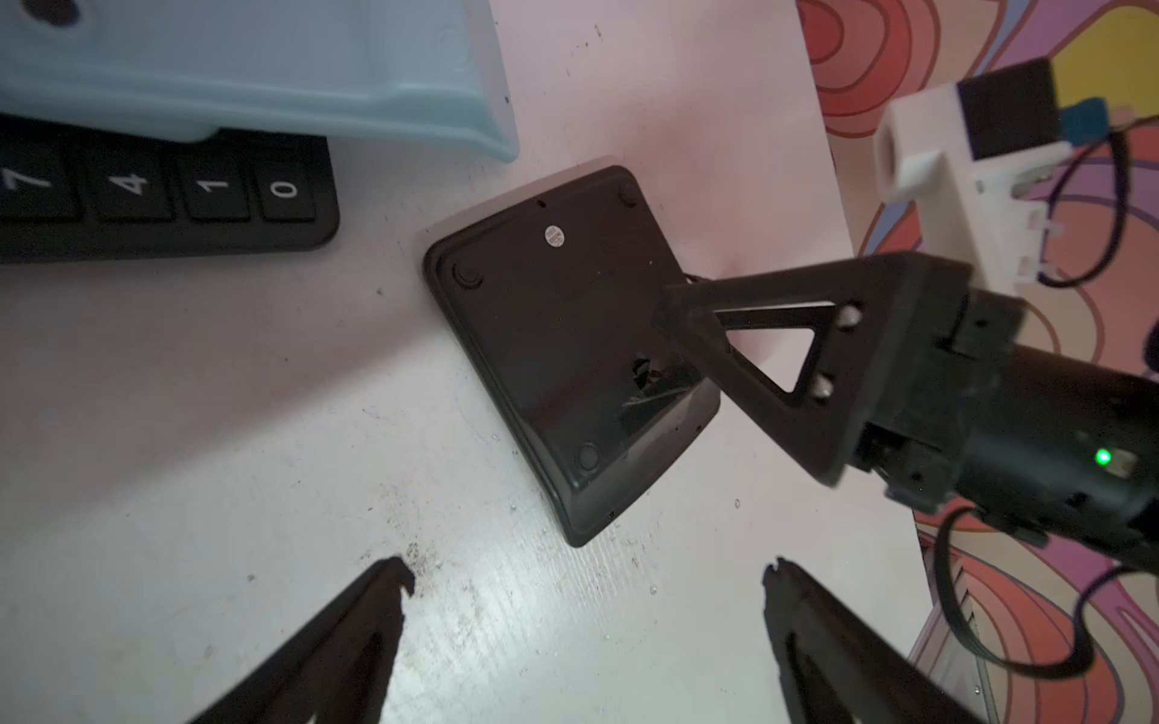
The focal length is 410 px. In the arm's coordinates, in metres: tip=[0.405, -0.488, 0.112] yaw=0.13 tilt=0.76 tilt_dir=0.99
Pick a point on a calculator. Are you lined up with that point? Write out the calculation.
Calculator: at (102, 194)
Where the gripper would land if it went straight down: (470, 499)
Error right in the picture ≈ -0.103 m
Error up in the picture ≈ 0.089 m
Picture right, in the arm's axes = (cos(yaw), sin(yaw)) = (cos(0.13), sin(0.13)) = (0.992, 0.130)
Picture up, in the arm's axes = (-sin(yaw), cos(yaw)) = (-0.130, 0.992)
Move = error right · picture right + error up · picture up = -0.103 · (0.992, 0.130) + 0.089 · (-0.130, 0.992) = (-0.114, 0.075) m
New position = tip + move = (0.405, -0.488) + (-0.114, 0.075) = (0.291, -0.413) m
Length of the move = √((-0.114)² + 0.075²) = 0.136 m
Lined up (within 0.02 m)? 0.136 ≥ 0.02, so no
